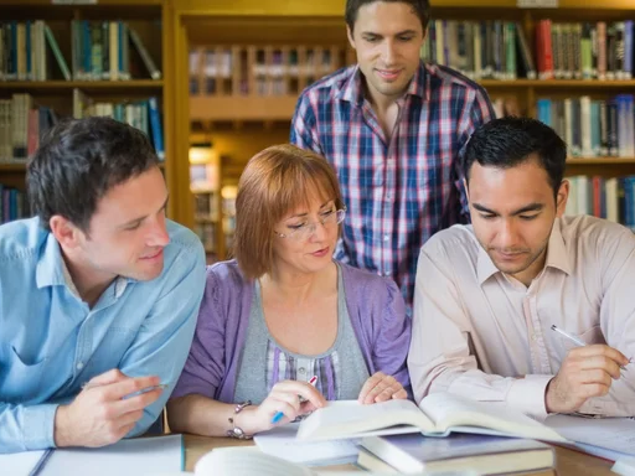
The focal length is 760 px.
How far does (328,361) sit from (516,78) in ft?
9.19

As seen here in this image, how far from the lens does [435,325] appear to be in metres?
1.71

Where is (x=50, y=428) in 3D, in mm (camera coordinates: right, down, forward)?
(-454, 324, 1302)

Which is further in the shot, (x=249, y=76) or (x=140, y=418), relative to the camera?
(x=249, y=76)

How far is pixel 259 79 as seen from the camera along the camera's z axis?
29.7 ft

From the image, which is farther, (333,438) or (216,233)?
(216,233)

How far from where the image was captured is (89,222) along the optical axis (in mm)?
1338

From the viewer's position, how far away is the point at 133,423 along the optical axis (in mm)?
1321

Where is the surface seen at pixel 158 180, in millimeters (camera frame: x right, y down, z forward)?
(-288, -104, 1380)

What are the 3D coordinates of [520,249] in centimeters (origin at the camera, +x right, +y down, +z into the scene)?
(44, 3, 165)

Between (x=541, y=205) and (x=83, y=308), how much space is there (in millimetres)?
976

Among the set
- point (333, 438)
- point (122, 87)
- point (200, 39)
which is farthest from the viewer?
point (200, 39)

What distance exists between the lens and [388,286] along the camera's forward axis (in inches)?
70.7

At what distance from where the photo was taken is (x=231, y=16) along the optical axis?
3.92m

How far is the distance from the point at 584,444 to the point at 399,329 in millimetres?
568

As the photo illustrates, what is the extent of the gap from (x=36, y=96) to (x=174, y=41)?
0.77 metres

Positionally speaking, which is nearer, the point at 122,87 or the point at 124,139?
the point at 124,139

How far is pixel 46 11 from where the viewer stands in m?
3.88

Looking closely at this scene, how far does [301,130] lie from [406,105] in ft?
1.09

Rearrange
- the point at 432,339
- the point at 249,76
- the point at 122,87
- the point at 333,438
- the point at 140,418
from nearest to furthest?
the point at 333,438
the point at 140,418
the point at 432,339
the point at 122,87
the point at 249,76

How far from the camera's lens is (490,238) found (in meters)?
1.68

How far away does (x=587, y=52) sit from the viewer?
4039mm

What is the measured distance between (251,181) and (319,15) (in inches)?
96.1
